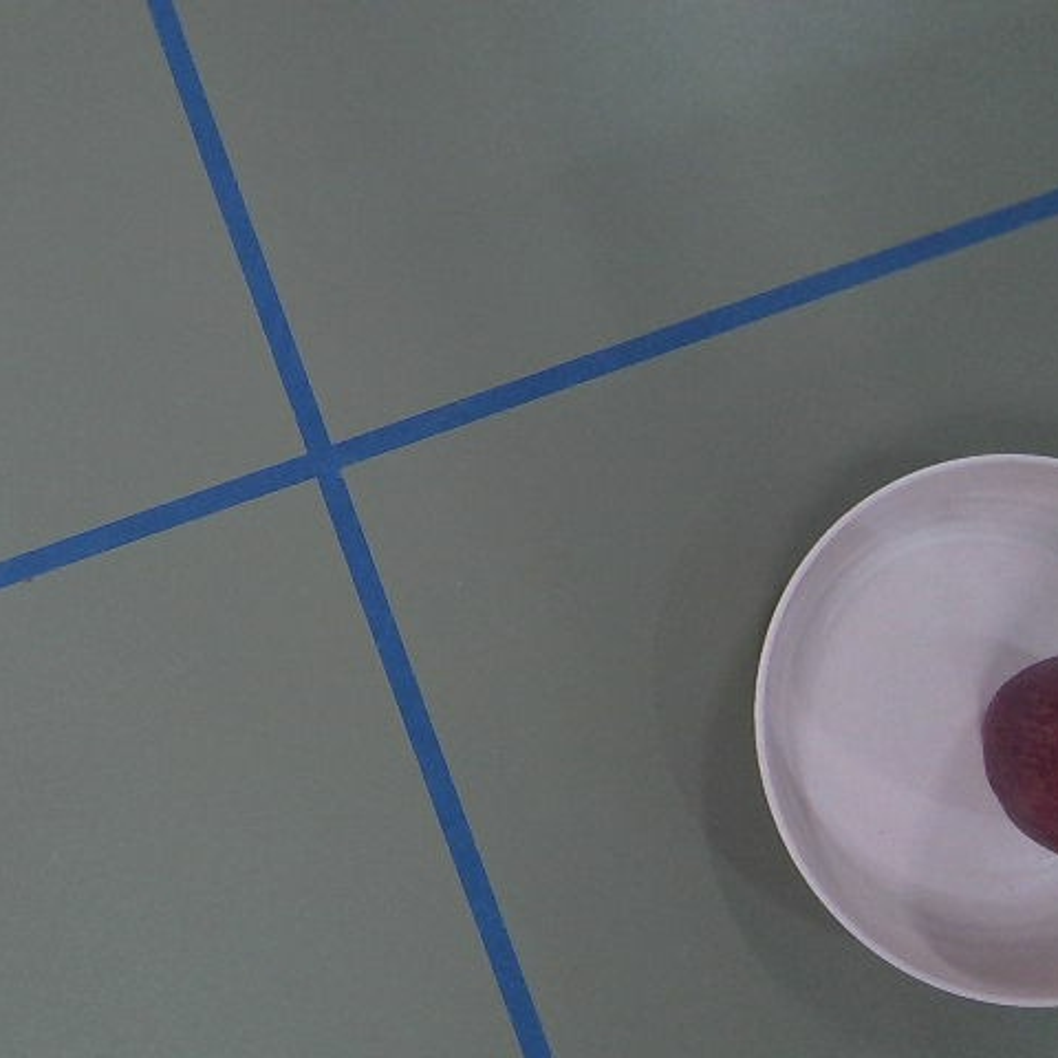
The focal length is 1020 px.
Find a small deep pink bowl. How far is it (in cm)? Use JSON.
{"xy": [979, 567], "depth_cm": 39.8}
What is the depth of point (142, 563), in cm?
40.1
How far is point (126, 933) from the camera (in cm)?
38.6
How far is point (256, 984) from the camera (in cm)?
38.5
